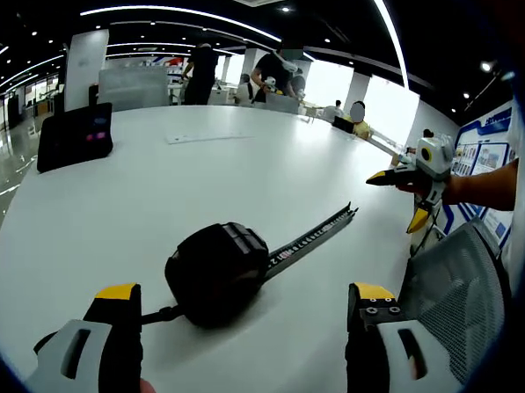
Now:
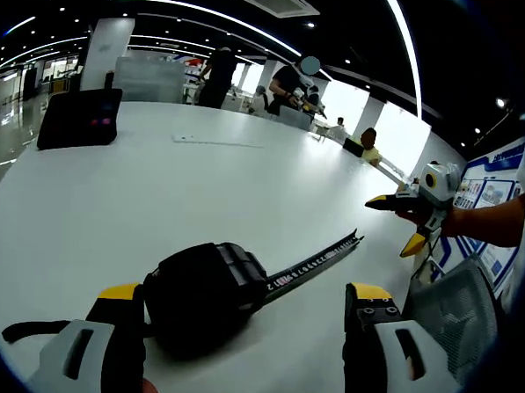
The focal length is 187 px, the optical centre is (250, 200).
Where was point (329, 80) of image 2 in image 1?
[311, 61]
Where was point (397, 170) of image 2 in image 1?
[390, 141]
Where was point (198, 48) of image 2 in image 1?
[176, 48]
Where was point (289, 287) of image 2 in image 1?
[291, 259]
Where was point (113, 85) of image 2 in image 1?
[100, 98]
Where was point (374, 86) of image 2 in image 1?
[357, 61]
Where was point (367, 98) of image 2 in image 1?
[352, 74]
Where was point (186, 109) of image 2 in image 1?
[175, 110]
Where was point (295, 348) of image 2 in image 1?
[304, 314]
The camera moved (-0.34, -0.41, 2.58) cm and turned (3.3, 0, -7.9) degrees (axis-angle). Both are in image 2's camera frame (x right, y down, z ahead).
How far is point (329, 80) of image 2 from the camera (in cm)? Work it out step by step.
Match in image 1: (311, 61)
Lens distortion: too large to triangulate
Estimated depth ≈ 491.0 cm
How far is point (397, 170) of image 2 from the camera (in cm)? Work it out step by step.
Match in image 1: (390, 141)
Lens distortion: too large to triangulate
Estimated depth ≈ 394.1 cm
